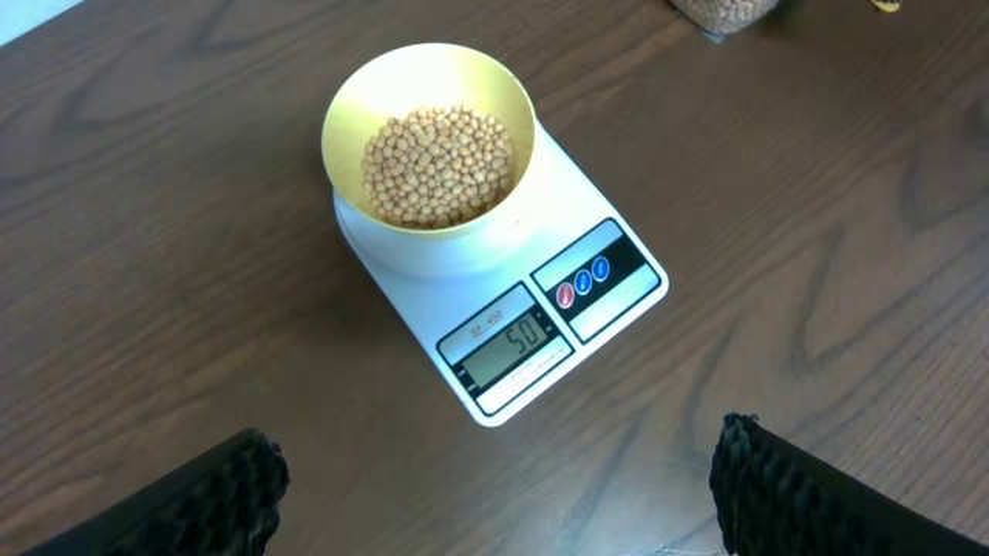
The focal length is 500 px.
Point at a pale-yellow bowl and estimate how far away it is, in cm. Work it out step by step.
Position in the image: (348, 115)
Endpoints: (323, 135), (533, 142)
Size in pixels = √((533 - 323)² + (142 - 135)²) = 210 px
Physical size ≈ 11.8 cm
Depth = focal length × physical size / size in pixels = 500 × 11.8 / 210 = 28.1 cm
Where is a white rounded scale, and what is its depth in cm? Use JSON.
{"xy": [595, 192], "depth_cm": 33.4}
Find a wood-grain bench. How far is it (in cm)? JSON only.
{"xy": [156, 278], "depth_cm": 34.1}
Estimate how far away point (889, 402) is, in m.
0.312
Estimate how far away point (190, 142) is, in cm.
37.2
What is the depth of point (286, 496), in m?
0.300
